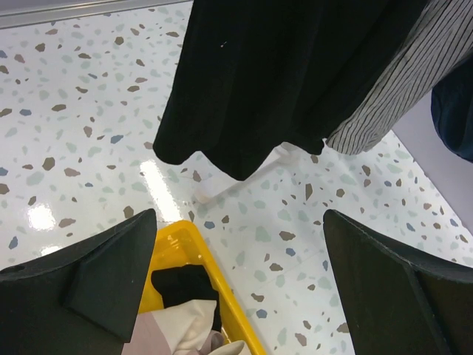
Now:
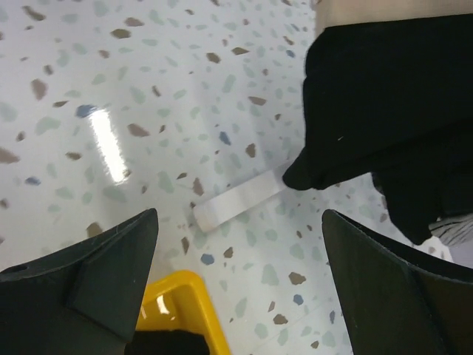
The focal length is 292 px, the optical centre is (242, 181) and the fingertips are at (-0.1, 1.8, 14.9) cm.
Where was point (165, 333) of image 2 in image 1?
[176, 268]
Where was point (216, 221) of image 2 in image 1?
[211, 196]
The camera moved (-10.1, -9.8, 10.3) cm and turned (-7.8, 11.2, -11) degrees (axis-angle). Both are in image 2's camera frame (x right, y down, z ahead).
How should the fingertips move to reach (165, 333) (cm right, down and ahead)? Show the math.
Same point in image 1: (176, 268)
Lens distortion: small
Without the rotation = (176, 268) rotated by (7.8, -11.2, 11) degrees = (103, 211)
Shift in y = 211 - 333 = -122 px
Pixels from centre = 211 - 181 = 30 px
Depth = (focal length * move down - pixels from centre * move ahead) / shift = (292 * (-9.8) - 30 * 10.3) / (-122) = (-2861.6 - 309) / (-122) = -3170.6 / (-122) = 26.0 cm
Right of the camera: about -7.0 cm
Down from the camera: about 13.6 cm
Offset = (right, down, depth) - fingertips = (-7.0, 13.6, 26.0) - (-0.1, 1.8, 14.9) = (-6.9, 11.8, 11.1) cm
If I closed now, would that point be between the fingertips? no
